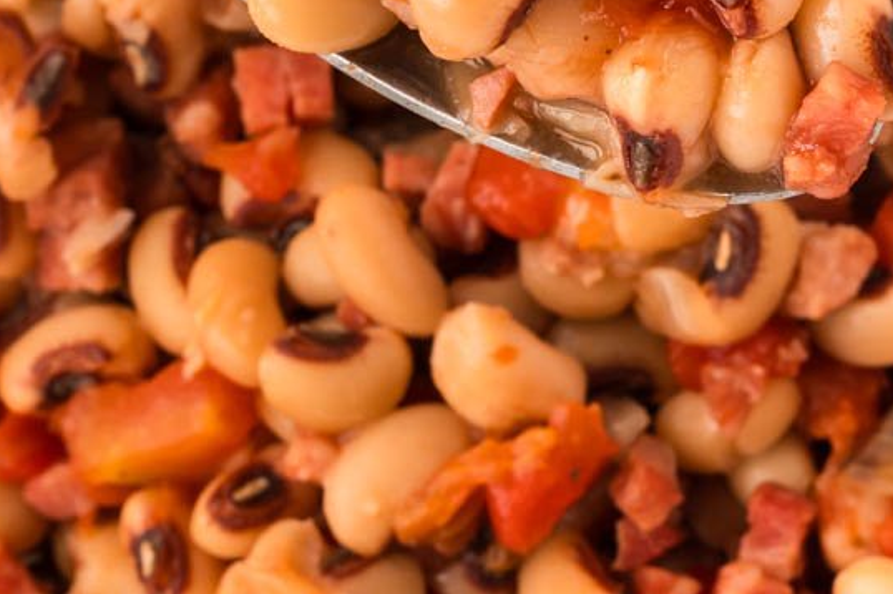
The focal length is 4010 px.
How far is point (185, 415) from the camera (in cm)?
33.7
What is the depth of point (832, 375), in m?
0.338
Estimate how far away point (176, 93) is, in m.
0.344
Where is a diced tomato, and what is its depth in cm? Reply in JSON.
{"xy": [517, 478], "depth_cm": 32.8}
